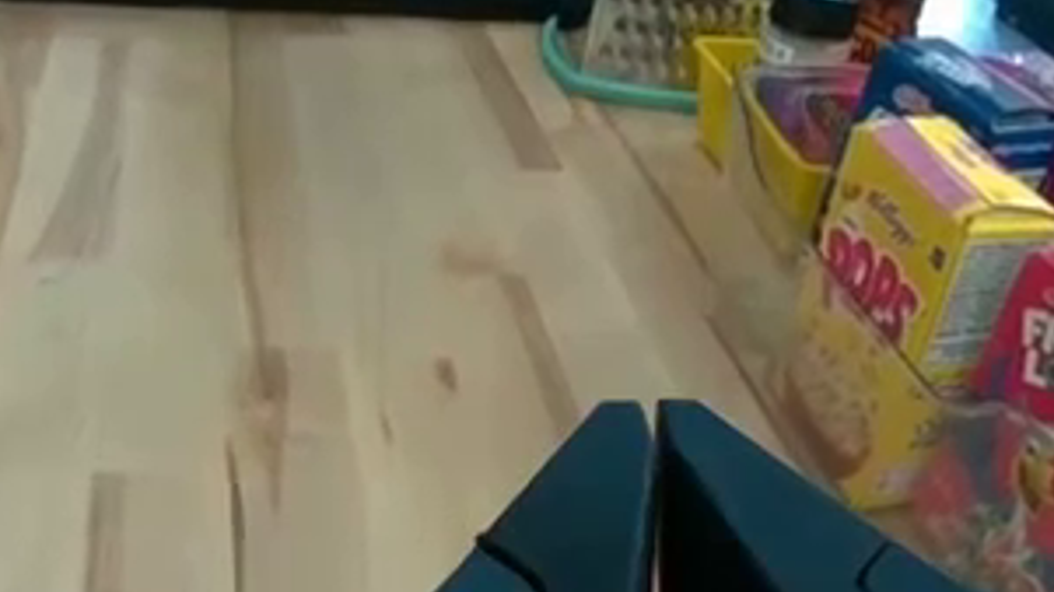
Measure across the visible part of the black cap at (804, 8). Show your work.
Real size ~ 4.4 cm
Endpoints: (772, 0), (857, 21)
Size in the image = sqrt((857 - 772)**2 + (21 - 0)**2) = 88 px
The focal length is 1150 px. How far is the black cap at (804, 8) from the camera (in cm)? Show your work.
Distance = focal length * real size / size in the image = 1150 * 4.4 / 88 = 57.5 cm
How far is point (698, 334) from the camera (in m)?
0.50
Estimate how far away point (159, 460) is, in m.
0.39
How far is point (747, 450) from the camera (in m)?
0.09
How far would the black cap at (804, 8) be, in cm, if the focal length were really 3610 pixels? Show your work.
Distance = focal length * real size / size in the image = 3610 * 4.4 / 88 = 180.5 cm
